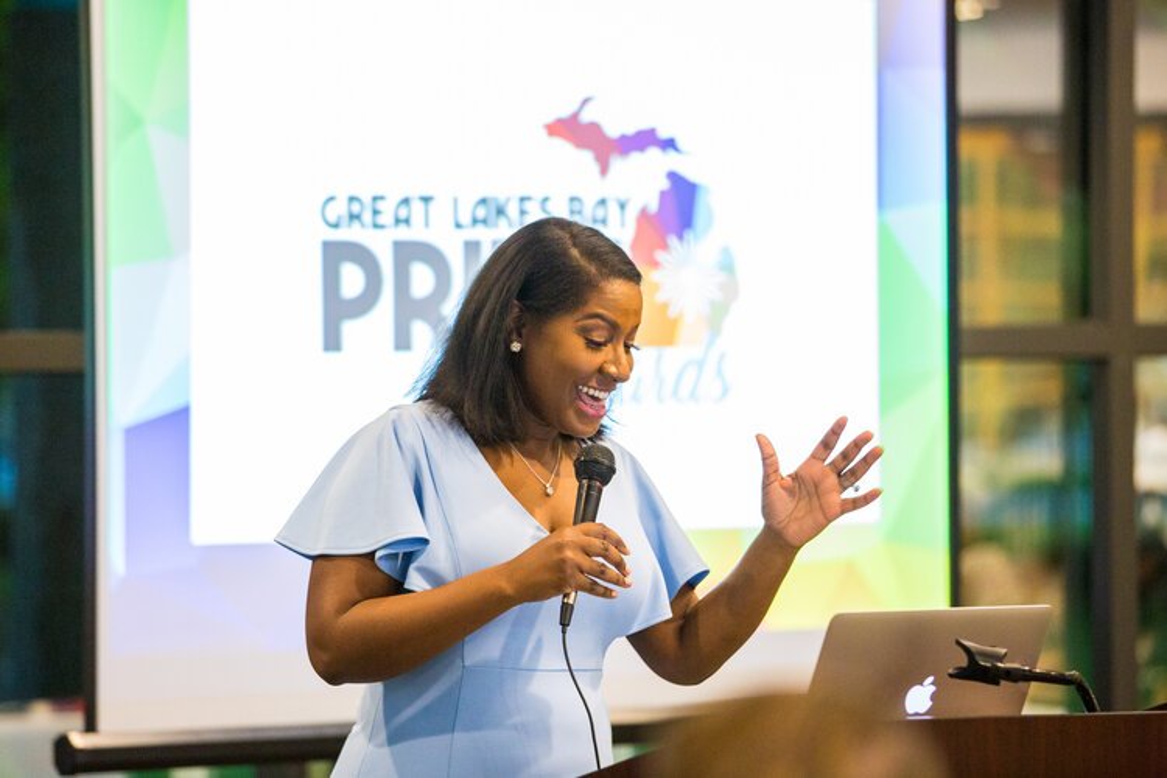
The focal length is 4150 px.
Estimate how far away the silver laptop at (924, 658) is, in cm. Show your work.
Opposite edges: (815, 665), (1039, 660)
Physical size ≈ 28.1 cm
Apparent size = √((1039 − 815)² + (665 − 660)²) = 224 px
Distance = focal length × physical size / apparent size = 4150 × 28.1 / 224 = 520.6 cm
